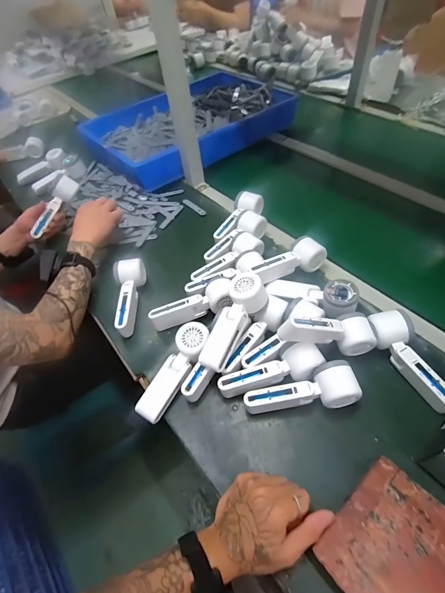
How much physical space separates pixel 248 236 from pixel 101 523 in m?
0.986

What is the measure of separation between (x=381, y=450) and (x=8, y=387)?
2.343ft

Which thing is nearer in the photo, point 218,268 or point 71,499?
point 218,268

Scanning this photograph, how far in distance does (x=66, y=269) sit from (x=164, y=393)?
30.3 cm

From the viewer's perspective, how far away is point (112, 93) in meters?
1.592

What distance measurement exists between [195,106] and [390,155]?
0.687 metres

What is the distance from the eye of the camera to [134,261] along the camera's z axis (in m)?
0.633

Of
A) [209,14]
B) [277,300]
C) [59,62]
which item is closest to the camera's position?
[277,300]

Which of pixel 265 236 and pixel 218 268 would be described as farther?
pixel 265 236

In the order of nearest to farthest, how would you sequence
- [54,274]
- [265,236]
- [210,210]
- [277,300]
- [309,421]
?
[309,421], [277,300], [54,274], [265,236], [210,210]

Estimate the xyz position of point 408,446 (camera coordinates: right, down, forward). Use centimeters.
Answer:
(25.6, 20.6, 42.8)

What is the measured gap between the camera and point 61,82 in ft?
5.008

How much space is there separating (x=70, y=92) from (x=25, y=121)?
0.447 m

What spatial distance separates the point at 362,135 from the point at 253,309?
3.155 ft

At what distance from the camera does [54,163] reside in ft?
3.152

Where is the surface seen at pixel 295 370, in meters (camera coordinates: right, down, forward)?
(0.112, 0.114, 0.479)

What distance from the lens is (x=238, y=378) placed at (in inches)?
18.74

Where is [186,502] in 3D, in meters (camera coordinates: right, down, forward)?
(-0.117, 0.667, 1.008)

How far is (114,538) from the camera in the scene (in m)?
0.960

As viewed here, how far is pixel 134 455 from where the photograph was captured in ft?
3.446

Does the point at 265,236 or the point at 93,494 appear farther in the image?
the point at 93,494

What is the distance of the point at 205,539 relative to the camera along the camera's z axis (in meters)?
0.365

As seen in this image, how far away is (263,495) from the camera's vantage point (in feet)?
1.185
